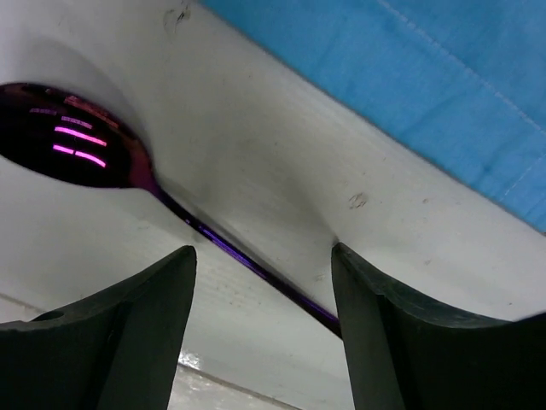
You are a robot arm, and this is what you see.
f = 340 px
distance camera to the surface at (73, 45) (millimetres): 109
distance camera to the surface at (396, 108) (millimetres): 112
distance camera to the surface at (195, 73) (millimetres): 111
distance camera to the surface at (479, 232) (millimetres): 139
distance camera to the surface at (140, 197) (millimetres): 142
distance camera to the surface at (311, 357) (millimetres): 200
